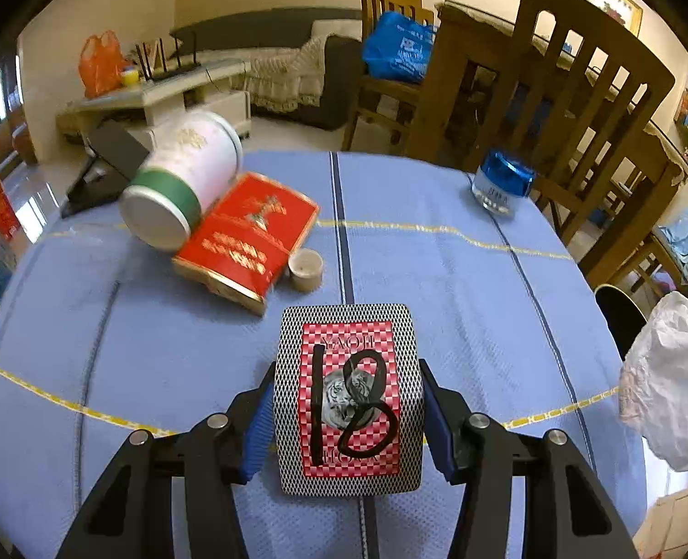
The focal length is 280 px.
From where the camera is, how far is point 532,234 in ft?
0.850

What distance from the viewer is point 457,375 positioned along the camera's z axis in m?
0.145

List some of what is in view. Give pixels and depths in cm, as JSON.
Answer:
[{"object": "card box", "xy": [349, 396], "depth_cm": 9.9}, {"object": "table", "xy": [459, 302], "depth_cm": 17.9}]

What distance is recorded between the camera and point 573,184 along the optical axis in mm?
520

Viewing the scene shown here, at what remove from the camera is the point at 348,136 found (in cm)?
119.7

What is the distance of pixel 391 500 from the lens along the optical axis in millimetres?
98

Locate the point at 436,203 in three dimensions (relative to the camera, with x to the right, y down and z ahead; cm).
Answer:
(8.8, -7.3, 25.2)

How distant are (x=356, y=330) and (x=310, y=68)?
5.072ft

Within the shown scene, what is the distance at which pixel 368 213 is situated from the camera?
22.4 centimetres

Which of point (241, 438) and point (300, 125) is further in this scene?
point (300, 125)

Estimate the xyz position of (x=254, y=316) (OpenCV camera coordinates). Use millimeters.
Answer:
(-51, 21, 154)

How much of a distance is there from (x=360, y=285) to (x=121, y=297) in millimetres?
165

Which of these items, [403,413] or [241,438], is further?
[403,413]

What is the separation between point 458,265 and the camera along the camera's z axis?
0.203 m

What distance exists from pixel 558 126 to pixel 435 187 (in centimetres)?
52.9

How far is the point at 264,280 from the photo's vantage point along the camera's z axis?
0.488 ft

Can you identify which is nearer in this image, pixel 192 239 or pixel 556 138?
pixel 192 239

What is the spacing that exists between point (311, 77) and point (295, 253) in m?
1.481
